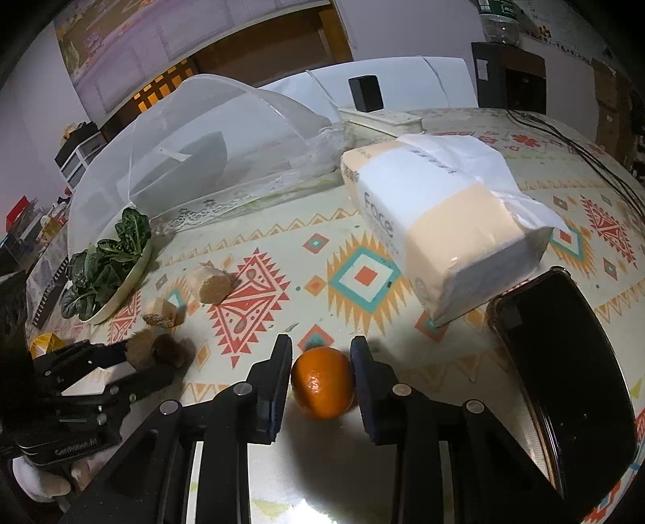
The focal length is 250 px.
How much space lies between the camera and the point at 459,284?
0.096 meters

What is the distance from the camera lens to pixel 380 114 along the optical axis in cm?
32.6

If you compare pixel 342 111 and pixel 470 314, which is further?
pixel 342 111

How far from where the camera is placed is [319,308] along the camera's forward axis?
0.161 meters

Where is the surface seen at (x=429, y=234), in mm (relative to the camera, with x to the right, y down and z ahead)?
(50, -20, 103)

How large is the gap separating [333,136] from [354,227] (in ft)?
0.326

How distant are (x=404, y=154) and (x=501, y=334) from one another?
0.405 feet

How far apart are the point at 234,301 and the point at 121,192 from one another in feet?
1.508

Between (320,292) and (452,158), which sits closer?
(452,158)

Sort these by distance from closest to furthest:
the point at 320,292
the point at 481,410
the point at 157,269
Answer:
the point at 481,410, the point at 320,292, the point at 157,269

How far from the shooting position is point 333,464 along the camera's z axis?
3.82 inches

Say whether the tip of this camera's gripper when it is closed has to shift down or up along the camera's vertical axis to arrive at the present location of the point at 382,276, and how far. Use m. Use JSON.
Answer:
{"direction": "up", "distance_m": 0.038}

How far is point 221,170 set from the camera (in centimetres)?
27.1

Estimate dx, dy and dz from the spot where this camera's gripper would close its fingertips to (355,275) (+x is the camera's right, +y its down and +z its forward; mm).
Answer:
(24, -38, 40)

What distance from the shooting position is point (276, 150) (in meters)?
0.238

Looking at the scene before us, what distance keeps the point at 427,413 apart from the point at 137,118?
52.5 centimetres

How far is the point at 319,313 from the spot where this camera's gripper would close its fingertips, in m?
0.032

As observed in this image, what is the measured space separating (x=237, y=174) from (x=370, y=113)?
0.810 ft

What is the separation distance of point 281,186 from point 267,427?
22.9 cm

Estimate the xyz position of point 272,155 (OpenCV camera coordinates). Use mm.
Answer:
(-50, -133, 242)

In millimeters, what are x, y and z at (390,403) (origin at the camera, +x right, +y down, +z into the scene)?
(23, 41, 72)

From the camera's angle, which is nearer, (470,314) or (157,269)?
(470,314)

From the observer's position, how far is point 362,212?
0.177 metres

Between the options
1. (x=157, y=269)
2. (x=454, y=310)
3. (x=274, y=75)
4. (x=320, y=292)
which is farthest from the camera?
(x=274, y=75)

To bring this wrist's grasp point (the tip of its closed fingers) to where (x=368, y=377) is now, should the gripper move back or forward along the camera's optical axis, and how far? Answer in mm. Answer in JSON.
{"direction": "back", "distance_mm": 45}

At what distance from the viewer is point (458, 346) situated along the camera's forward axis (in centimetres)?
11.7

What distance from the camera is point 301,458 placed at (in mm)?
103
